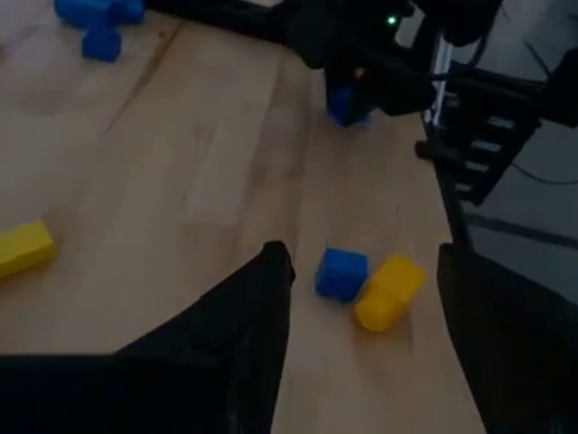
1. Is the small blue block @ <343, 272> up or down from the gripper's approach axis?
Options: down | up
down
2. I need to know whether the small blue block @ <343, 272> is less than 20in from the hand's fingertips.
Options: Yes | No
Yes
